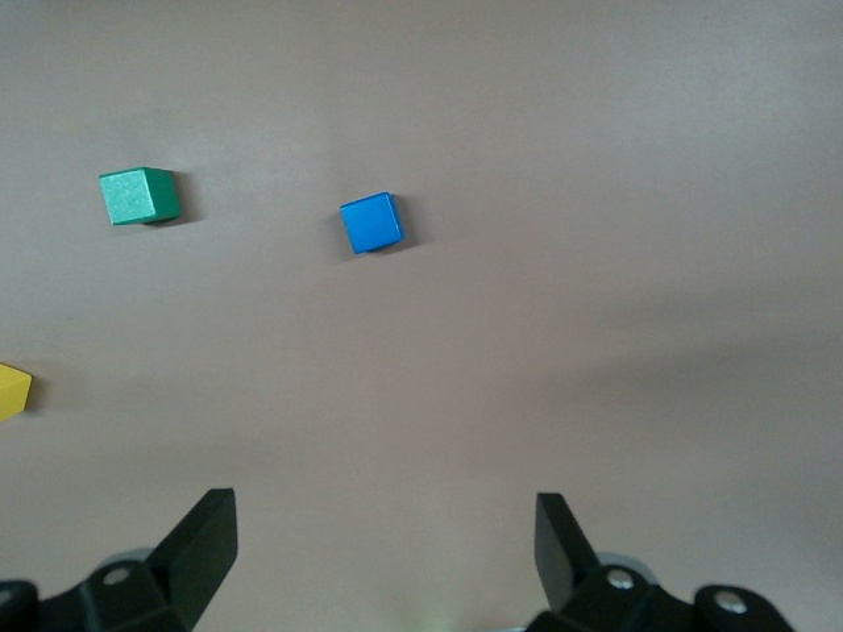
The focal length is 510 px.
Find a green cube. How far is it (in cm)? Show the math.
Pixel: (138, 194)
Edges: (135, 169), (144, 221)
Size in the image = sqrt((144 - 135)^2 + (221 - 169)^2) = 53 px
Physical size: about 5.0 cm
Depth = focal length * physical size / size in the image = 510 * 5.0 / 53 = 48.1 cm
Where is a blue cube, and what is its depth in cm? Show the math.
Pixel: (373, 224)
Edges: (346, 231), (397, 215)
Size in the image = sqrt((397 - 346)^2 + (231 - 215)^2) = 53 px
Physical size: about 5.2 cm
Depth = focal length * physical size / size in the image = 510 * 5.2 / 53 = 50.0 cm
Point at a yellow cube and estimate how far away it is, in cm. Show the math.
Pixel: (16, 382)
Edges: (16, 370), (16, 414)
Size in the image = 414 - 370 = 44 px
Physical size: about 4.9 cm
Depth = focal length * physical size / size in the image = 510 * 4.9 / 44 = 56.8 cm
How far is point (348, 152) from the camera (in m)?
0.533
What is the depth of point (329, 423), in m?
0.593
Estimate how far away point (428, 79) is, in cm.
51.7
